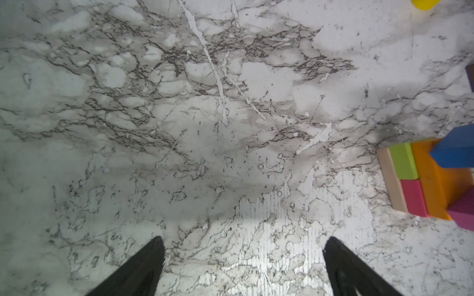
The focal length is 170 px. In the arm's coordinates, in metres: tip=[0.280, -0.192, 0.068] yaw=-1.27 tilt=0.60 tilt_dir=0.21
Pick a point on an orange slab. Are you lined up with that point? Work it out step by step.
Orange slab: at (440, 186)
Where the gripper would land if lowered vertically: (238, 217)
Gap right in the picture ~ 0.152 m
Gap up in the picture ~ 0.029 m
Picture right, in the arm's axes = (cos(yaw), sin(yaw)) = (cos(-1.27), sin(-1.27)) = (0.296, -0.955)
Picture up, in the arm's axes = (-sin(yaw), cos(yaw)) = (0.955, 0.296)
Move = gap right * picture right + gap up * picture up = 0.152 * (0.296, -0.955) + 0.029 * (0.955, 0.296) = (0.073, -0.137) m
New position = tip + move = (0.280, -0.192) + (0.073, -0.137) = (0.353, -0.329) m
Distance to move = sqrt(0.073**2 + (-0.137)**2) = 0.155 m
Lined up (within 0.02 m)? 0.155 >= 0.02, so no
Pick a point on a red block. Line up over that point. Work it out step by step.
Red block: at (412, 187)
Where the gripper would land if lowered vertically: (238, 217)
Gap right in the picture ~ 0.150 m
Gap up in the picture ~ 0.028 m
Picture right, in the arm's axes = (cos(yaw), sin(yaw)) = (cos(-1.27), sin(-1.27)) = (0.296, -0.955)
Picture up, in the arm's axes = (-sin(yaw), cos(yaw)) = (0.955, 0.296)
Move = gap right * picture right + gap up * picture up = 0.150 * (0.296, -0.955) + 0.028 * (0.955, 0.296) = (0.071, -0.135) m
New position = tip + move = (0.280, -0.192) + (0.071, -0.135) = (0.351, -0.327) m
Distance to move = sqrt(0.071**2 + (-0.135)**2) = 0.153 m
Lined up to begin with (within 0.02 m)? 0.153 >= 0.02, so no
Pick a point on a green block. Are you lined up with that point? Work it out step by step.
Green block: at (400, 150)
Where the gripper would land if lowered vertically: (238, 217)
Gap right in the picture ~ 0.143 m
Gap up in the picture ~ 0.058 m
Picture right, in the arm's axes = (cos(yaw), sin(yaw)) = (cos(-1.27), sin(-1.27)) = (0.296, -0.955)
Picture up, in the arm's axes = (-sin(yaw), cos(yaw)) = (0.955, 0.296)
Move = gap right * picture right + gap up * picture up = 0.143 * (0.296, -0.955) + 0.058 * (0.955, 0.296) = (0.098, -0.119) m
New position = tip + move = (0.280, -0.192) + (0.098, -0.119) = (0.378, -0.311) m
Distance to move = sqrt(0.098**2 + (-0.119)**2) = 0.154 m
Lined up (within 0.02 m)? 0.154 >= 0.02, so no
